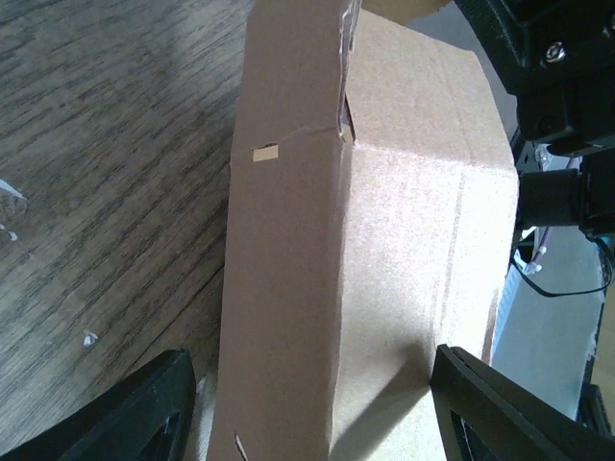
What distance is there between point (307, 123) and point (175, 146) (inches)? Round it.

4 in

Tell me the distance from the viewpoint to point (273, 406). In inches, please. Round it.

4 in

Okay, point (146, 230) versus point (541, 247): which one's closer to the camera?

point (146, 230)

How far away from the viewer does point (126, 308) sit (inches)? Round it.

6 in

